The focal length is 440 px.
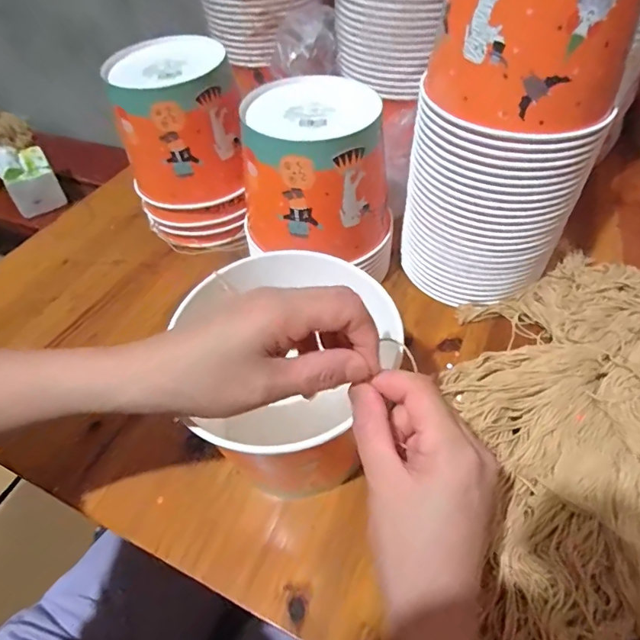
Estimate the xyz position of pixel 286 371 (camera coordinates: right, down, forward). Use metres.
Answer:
(-0.017, 0.026, 0.229)

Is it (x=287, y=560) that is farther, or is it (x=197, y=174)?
(x=197, y=174)

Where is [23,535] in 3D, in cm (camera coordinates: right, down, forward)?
(-50.9, 36.9, 80.0)

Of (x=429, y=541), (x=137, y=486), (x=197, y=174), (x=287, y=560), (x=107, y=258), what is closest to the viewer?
(x=429, y=541)

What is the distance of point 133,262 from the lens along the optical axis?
566mm

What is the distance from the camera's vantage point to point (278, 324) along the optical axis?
0.22m

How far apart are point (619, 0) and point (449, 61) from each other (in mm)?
113

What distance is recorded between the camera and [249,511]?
36.4 cm

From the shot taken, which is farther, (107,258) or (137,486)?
(107,258)

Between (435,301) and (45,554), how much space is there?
82.9 cm

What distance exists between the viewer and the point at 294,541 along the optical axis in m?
0.35

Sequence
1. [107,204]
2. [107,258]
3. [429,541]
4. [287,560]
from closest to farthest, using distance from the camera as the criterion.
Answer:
[429,541] < [287,560] < [107,258] < [107,204]

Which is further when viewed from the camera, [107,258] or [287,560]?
[107,258]

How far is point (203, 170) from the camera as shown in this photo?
0.49 metres

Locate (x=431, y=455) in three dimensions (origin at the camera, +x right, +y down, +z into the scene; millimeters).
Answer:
(55, 66, 217)

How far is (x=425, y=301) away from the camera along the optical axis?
48.8cm

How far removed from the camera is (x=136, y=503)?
1.229ft

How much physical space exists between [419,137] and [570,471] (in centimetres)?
30.9

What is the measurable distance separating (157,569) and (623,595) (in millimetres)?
441

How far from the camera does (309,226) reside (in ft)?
1.36

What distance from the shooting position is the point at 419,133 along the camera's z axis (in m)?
0.40

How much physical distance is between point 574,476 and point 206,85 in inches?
18.98

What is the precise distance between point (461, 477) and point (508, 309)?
0.997ft
